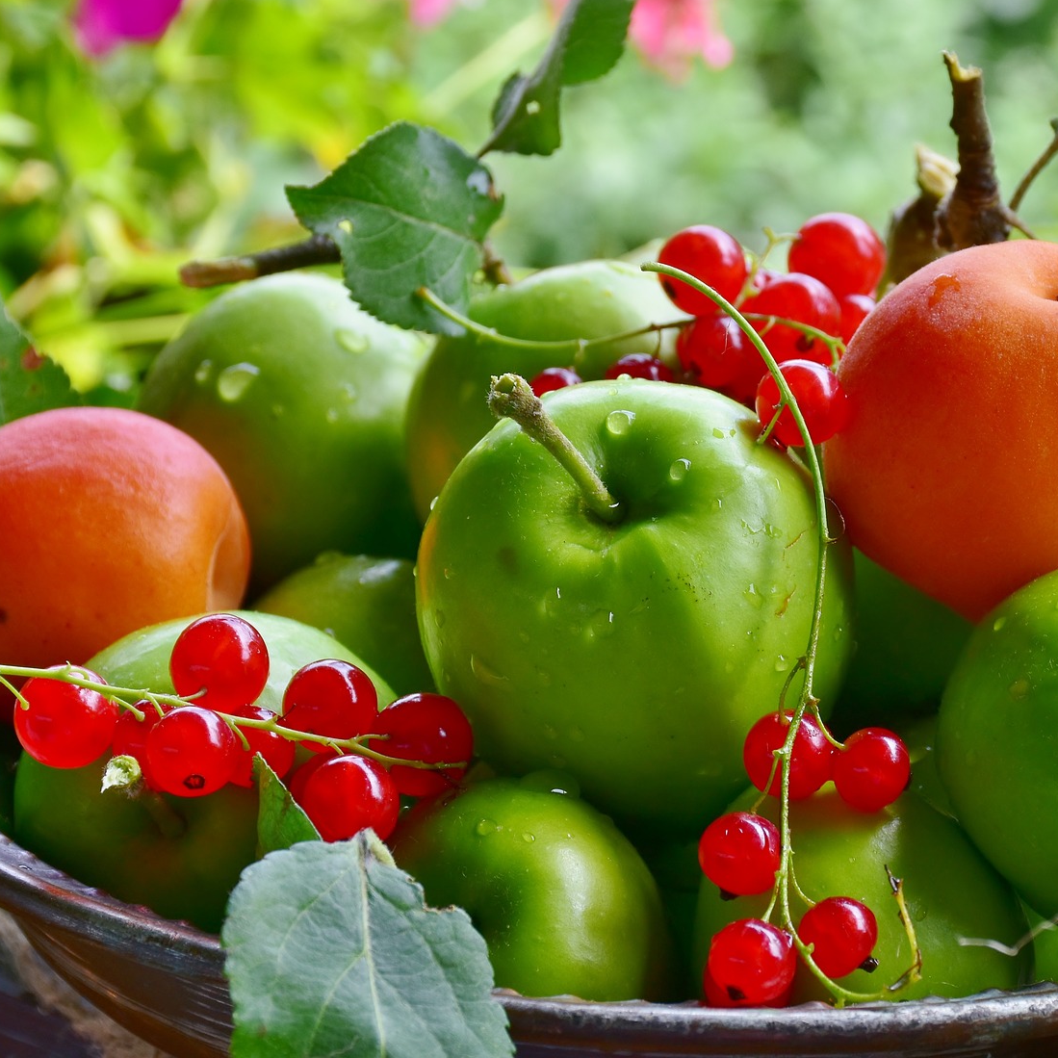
Please compare the serrated leaf at [573, 40] and the orange apricot at [1017, 423] and say which is nearer to the camera. Answer: the orange apricot
How far is the surface at [387, 488] beyond the surface at [489, 620] as seen from the camera? Roughly is fine. Spell it out. Answer: six centimetres
Estimate the true distance between the serrated leaf at [573, 40] and the orange apricot at [1017, 423]. Roughly is fine. Spell it out. Answer: nine centimetres
depth of the red currant cluster at [244, 732]
Roughly is fine. Spell it out. Answer: twenty-three centimetres
What is the depth value of the surface at [1023, 362]? Roughly is fine. Spell it out. Answer: twenty-four centimetres
Give the depth of the surface at [765, 450] relative to the camera. Roughly is fine. Spell it out. Answer: twenty-five centimetres
Find the distance between the surface at [1023, 362] and the red currant cluster at [244, 732]. Roughly is fine. Spell it out. Answer: nine centimetres
